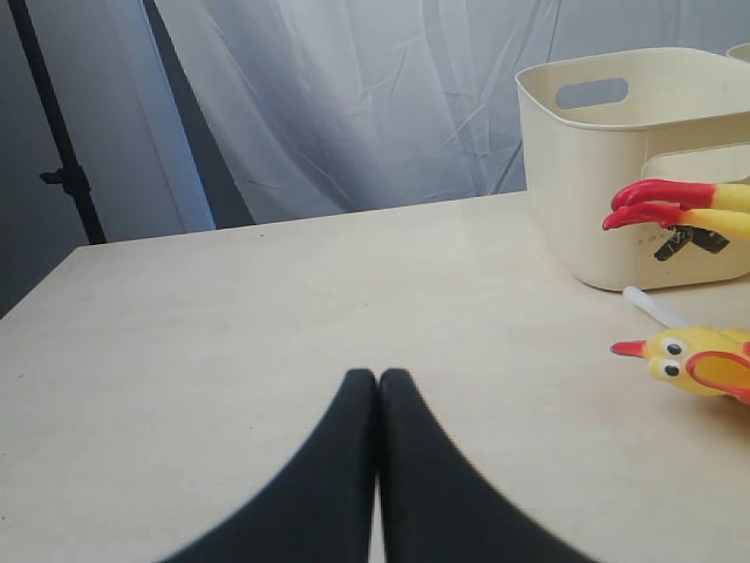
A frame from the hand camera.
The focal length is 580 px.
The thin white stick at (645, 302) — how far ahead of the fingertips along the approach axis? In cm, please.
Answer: approximately 31.0 cm
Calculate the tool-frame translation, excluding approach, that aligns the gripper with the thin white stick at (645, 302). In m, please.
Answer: right: 0.209 m; down: 0.120 m
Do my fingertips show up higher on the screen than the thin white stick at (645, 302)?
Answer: no
